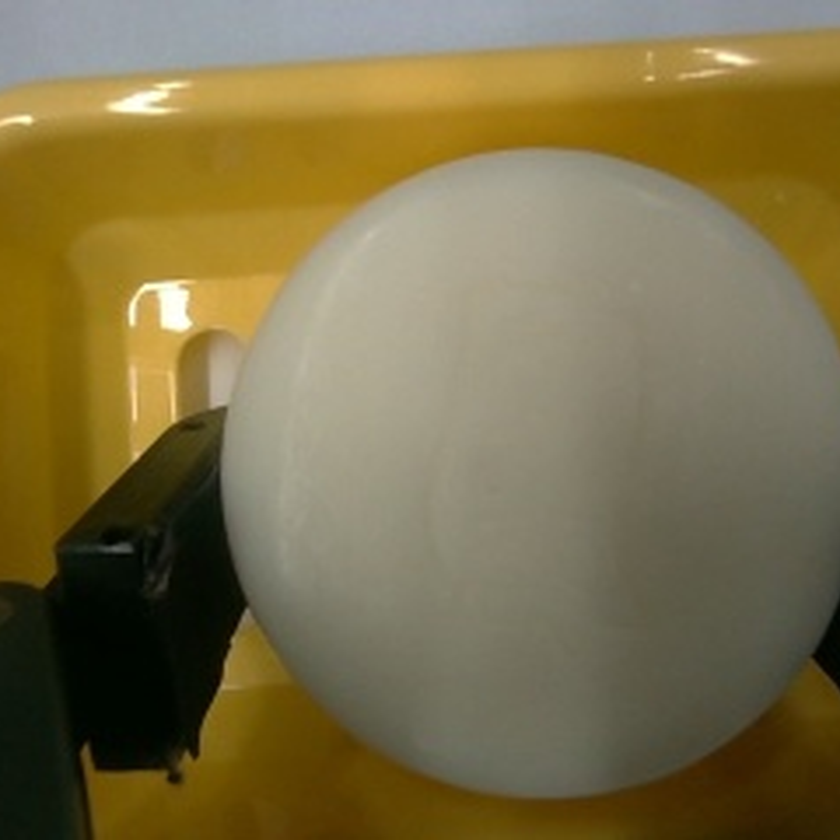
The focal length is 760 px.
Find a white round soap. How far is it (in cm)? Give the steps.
Pixel: (544, 453)
Edge pixels: (542, 152), (542, 796)
Size in pixels = 796 - 152 = 644 px
Actual size ≈ 5.4 cm
Distance from the camera = focal length × actual size / size in pixels = 760 × 5.4 / 644 = 6.4 cm
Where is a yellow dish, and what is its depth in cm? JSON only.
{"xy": [110, 211], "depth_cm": 9.8}
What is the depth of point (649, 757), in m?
0.063
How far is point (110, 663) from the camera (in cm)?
6.2
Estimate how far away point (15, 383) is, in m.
0.095
